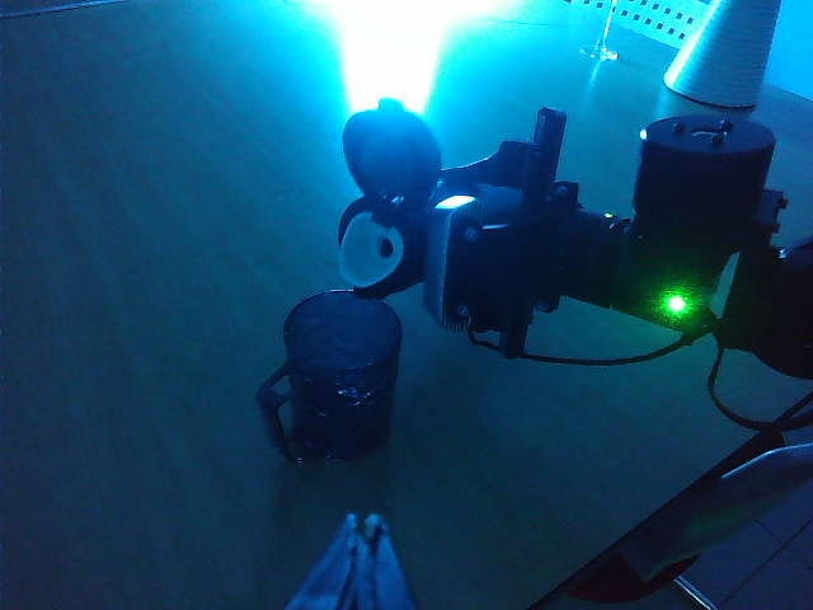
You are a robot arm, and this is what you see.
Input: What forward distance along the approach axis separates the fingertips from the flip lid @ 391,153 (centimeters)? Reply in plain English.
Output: Along where the gripper points, the separation between its tips and the flip lid @ 391,153 is 25.8 cm.
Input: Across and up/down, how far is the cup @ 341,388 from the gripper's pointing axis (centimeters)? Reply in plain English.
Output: In the gripper's own frame, pointing the fingers straight at the cup @ 341,388 calls for a shift of 4.1 cm left and 14.3 cm down.
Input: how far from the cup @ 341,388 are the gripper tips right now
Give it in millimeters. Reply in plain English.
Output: Measured at the fingertips, my distance to the cup @ 341,388 is 274 mm.
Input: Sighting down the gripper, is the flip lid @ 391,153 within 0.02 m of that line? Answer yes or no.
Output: Yes.
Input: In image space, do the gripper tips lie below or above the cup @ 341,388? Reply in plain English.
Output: In the photo, the gripper tips are below the cup @ 341,388.
